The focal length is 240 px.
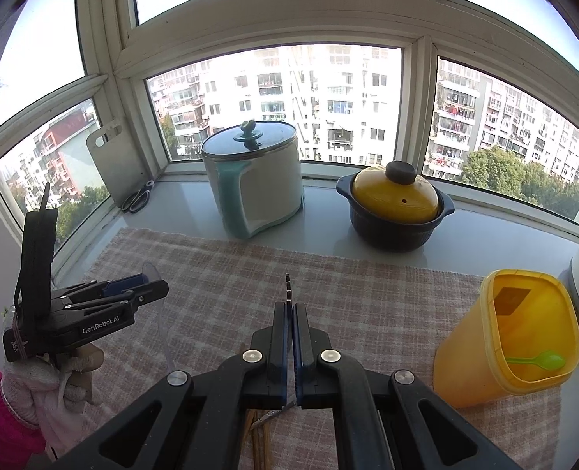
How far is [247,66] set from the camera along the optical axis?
422mm

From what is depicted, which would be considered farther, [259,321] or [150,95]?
[150,95]

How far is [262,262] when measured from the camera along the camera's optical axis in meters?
0.369

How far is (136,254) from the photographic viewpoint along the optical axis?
40.7 centimetres

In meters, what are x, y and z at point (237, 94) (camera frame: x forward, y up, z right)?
(0.476, 0.326, -0.117)

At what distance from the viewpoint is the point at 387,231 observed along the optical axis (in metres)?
0.324

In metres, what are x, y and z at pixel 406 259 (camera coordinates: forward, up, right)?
(0.350, -0.038, 0.186)

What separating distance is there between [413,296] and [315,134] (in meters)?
0.392

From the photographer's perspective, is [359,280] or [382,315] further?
[359,280]

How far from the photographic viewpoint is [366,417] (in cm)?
4.7

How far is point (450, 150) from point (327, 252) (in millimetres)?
373

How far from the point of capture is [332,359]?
75mm

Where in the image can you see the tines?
[288, 286]

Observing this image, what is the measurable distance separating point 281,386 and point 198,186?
585 mm

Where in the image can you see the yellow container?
(506, 338)

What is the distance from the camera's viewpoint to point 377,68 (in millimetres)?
361

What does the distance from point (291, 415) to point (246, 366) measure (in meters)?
0.202

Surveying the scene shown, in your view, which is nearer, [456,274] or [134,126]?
[456,274]

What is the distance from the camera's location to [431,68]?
0.970ft

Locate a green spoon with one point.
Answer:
[541, 359]
